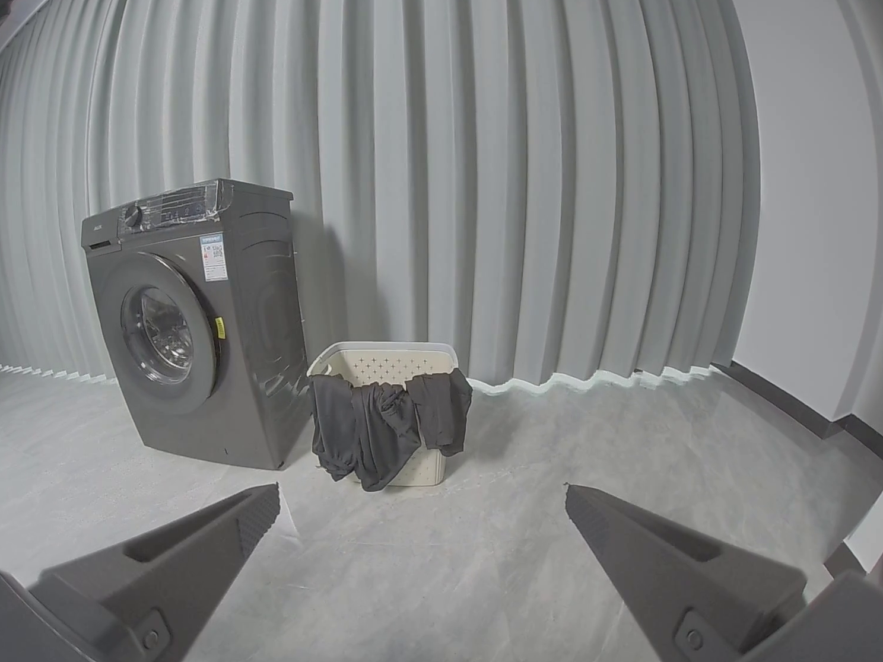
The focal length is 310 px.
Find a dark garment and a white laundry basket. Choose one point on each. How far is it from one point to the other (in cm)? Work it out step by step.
Dark garment: at (441, 395), depth ≈ 66.2 cm
White laundry basket: at (358, 360), depth ≈ 96.0 cm
Gap in the image plane ≈ 24.1 cm
Depth gap = 96.0 - 66.2 = 29.8 cm
Straight-line distance = sqrt(gap in the image plane^2 + depth gap^2) = sqrt(24.1^2 + 29.8^2) = 38.3 cm
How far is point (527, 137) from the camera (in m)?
1.034
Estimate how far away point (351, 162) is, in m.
1.036
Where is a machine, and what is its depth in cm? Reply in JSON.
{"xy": [191, 272], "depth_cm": 65.1}
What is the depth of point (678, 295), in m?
1.157
